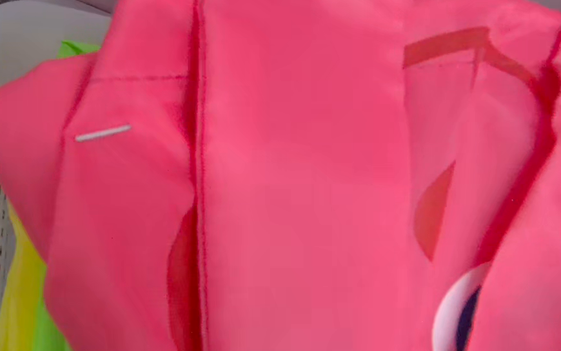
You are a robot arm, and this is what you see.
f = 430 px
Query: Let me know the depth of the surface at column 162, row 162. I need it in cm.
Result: Around 10.9 centimetres
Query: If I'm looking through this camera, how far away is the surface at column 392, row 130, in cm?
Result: Around 14.7 centimetres
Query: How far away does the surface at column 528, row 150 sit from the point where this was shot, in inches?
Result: Around 8.0 inches
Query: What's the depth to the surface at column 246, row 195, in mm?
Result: Around 114 millimetres
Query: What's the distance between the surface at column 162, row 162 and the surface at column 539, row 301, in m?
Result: Around 0.163 metres
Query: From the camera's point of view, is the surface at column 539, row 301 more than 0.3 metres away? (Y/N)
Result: N
